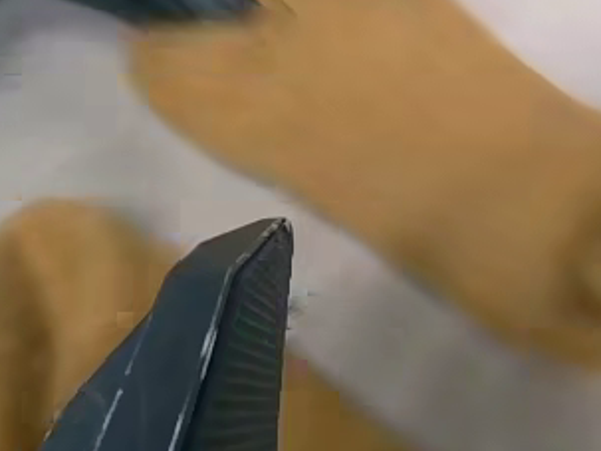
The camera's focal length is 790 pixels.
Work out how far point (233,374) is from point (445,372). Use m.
approx. 0.100 m
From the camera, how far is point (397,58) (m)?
approx. 0.220 m
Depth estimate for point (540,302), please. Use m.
approx. 0.173 m
